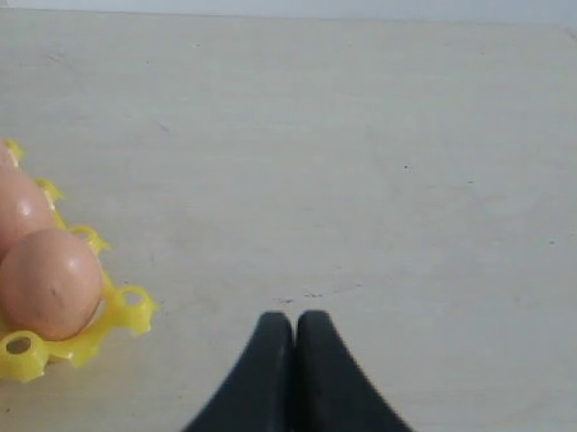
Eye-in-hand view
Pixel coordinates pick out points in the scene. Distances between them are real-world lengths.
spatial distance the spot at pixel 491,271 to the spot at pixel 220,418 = 0.32 metres
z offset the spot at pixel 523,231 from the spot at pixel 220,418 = 0.33 metres
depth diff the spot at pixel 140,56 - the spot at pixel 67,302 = 0.30 metres
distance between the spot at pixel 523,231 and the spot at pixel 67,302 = 0.28 metres
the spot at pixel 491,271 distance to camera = 0.38 metres
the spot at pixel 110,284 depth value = 0.30 metres
